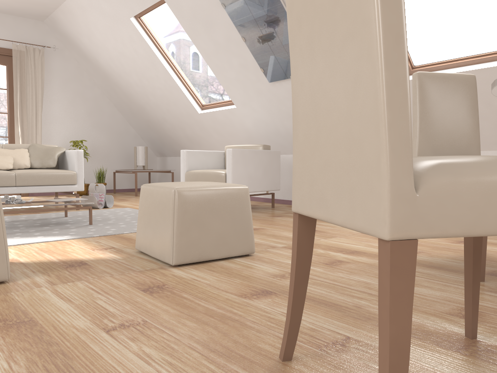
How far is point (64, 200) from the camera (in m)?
3.59
